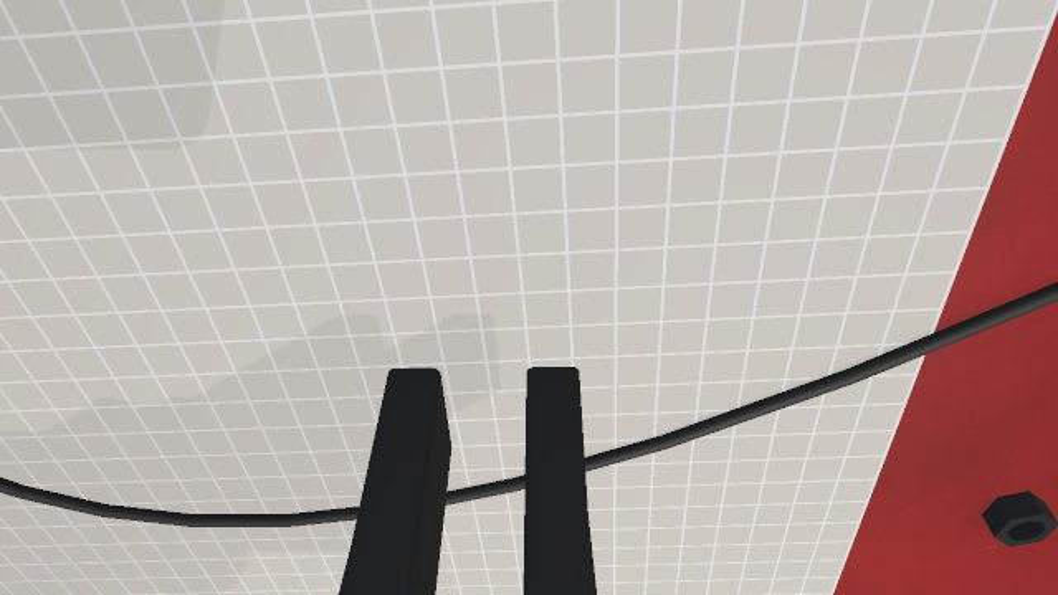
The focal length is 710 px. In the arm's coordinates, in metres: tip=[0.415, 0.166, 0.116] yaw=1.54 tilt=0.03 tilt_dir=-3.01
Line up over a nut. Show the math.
Nut: at (1019, 511)
Going straight down, the gripper lands at: (494, 320)
Error right in the picture ≈ 0.127 m
Error up in the picture ≈ -0.059 m
Picture right, in the arm's axes = (cos(yaw), sin(yaw)) = (cos(1.54), sin(1.54)) = (0.031, 1.000)
Picture up, in the arm's axes = (-sin(yaw), cos(yaw)) = (-1.000, 0.031)
Move = error right × picture right + error up × picture up = 0.127 × (0.031, 1.000) + (-0.059) × (-1.000, 0.031) = (0.063, 0.125) m
New position = tip + move = (0.415, 0.166) + (0.063, 0.125) = (0.478, 0.291) m
Length of the move = √(0.063² + 0.125²) = 0.140 m
Already lined up (within 0.02 m)? 0.140 ≥ 0.02, so no
